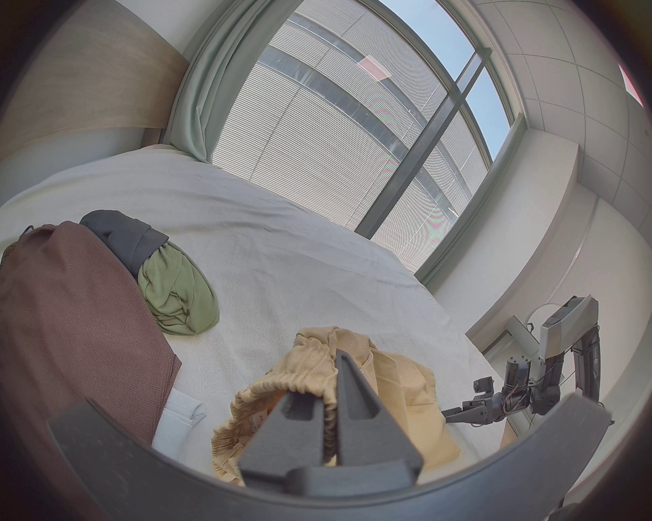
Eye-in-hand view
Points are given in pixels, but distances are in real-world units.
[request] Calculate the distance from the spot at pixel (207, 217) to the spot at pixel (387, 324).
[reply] about 56.7 cm
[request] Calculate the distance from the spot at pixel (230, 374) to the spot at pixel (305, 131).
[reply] about 126.5 cm
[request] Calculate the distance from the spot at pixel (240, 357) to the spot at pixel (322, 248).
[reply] about 52.8 cm
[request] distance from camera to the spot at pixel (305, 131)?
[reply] about 97.4 cm
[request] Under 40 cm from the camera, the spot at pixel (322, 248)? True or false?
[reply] false
